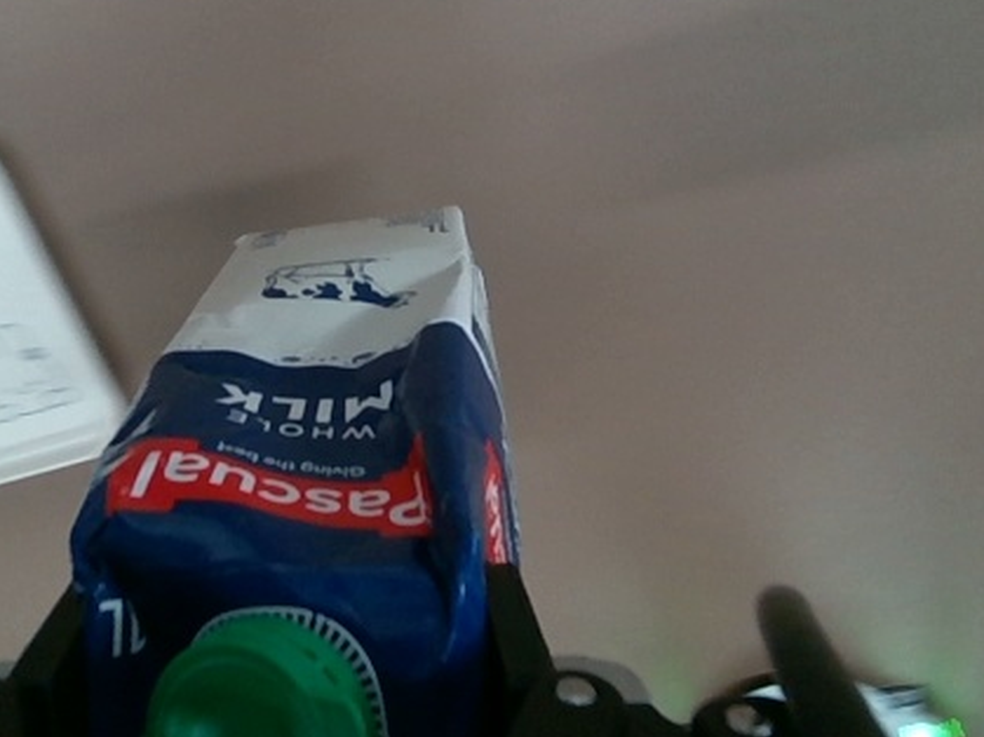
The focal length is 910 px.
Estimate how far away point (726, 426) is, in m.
0.547
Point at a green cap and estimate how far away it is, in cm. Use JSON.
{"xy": [261, 717], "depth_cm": 11.2}
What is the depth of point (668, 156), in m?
0.479
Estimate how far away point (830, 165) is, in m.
0.476
